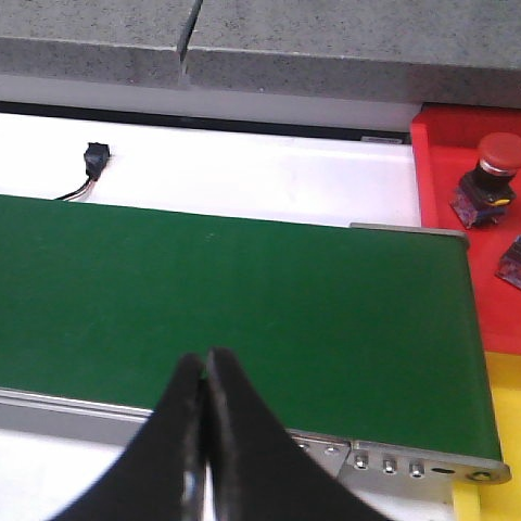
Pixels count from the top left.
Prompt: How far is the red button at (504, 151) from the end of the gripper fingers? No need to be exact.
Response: 38 cm

